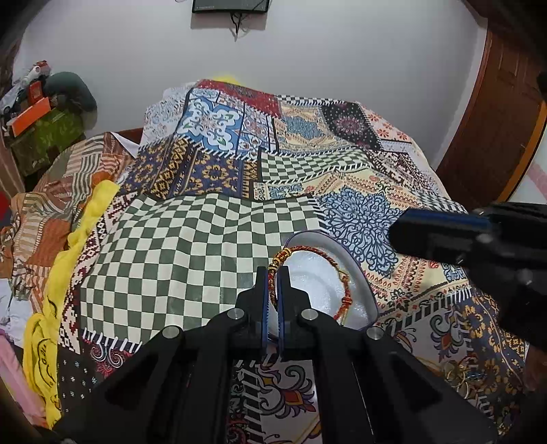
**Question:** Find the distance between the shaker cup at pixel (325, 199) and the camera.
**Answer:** Not found.

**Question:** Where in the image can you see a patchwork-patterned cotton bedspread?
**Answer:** (218, 239)

